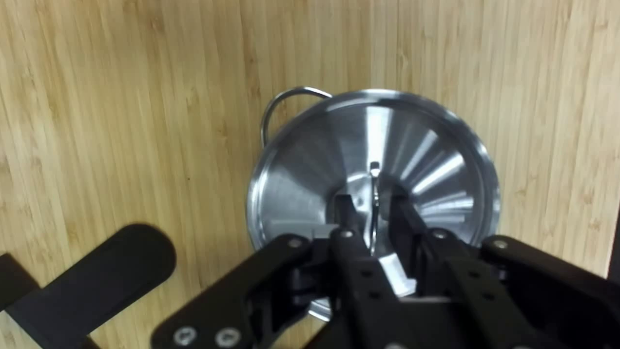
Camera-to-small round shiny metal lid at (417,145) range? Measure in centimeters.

17.4

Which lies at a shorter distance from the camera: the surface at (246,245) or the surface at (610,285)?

surface at (610,285)

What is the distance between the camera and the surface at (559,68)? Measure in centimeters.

21.1

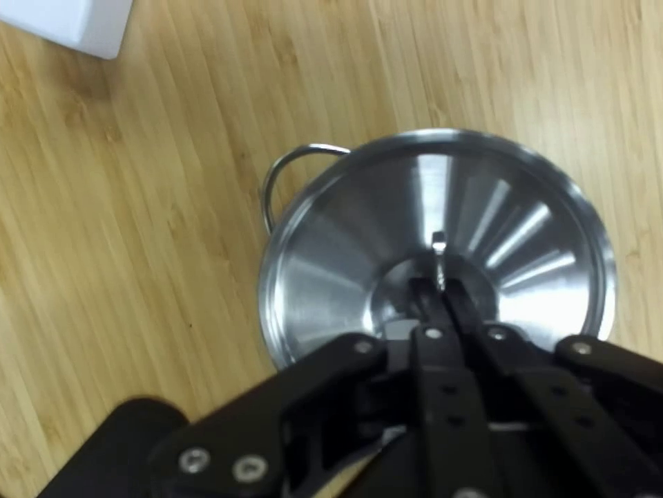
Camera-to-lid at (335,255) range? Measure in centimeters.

17.7

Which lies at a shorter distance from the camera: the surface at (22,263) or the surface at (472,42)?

surface at (472,42)

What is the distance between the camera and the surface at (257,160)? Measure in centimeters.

24.4

